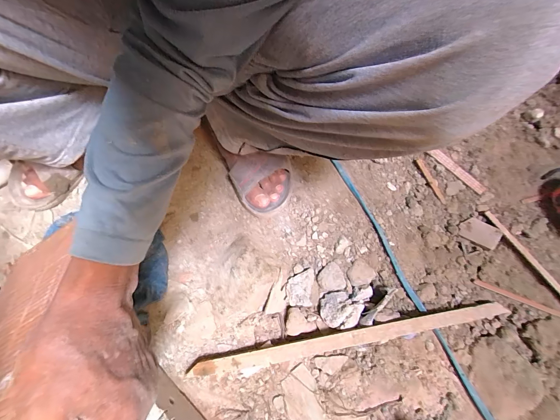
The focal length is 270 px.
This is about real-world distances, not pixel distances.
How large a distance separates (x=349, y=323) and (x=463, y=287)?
0.193 meters

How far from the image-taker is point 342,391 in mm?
380

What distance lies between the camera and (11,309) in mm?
350

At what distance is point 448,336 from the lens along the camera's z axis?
40.3 centimetres

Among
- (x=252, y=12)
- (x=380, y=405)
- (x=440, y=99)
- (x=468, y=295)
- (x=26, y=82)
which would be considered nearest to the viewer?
(x=440, y=99)

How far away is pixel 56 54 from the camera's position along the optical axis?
29.8 cm

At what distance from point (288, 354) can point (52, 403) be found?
27.4cm

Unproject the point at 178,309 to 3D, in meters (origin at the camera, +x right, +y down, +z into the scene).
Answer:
(-0.147, 0.145, 0.408)

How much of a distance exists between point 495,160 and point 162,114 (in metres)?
0.519

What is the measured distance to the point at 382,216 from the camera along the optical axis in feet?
1.492

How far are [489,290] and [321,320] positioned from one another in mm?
262

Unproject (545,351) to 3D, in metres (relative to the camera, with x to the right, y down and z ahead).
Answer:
(0.376, 0.200, 0.376)

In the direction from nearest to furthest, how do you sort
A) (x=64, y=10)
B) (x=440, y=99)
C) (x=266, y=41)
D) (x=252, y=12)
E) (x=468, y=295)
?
1. (x=440, y=99)
2. (x=252, y=12)
3. (x=266, y=41)
4. (x=64, y=10)
5. (x=468, y=295)

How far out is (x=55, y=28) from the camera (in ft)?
0.905

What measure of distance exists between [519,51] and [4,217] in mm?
675

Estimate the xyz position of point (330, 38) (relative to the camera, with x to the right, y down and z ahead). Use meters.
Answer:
(0.031, -0.104, 0.166)

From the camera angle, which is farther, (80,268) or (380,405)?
(380,405)

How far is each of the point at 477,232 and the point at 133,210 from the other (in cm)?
48.7

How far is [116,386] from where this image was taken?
0.573 feet

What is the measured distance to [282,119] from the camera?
274 millimetres

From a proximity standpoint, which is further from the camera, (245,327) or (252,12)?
(245,327)

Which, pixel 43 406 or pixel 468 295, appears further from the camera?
pixel 468 295

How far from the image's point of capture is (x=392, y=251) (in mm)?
439
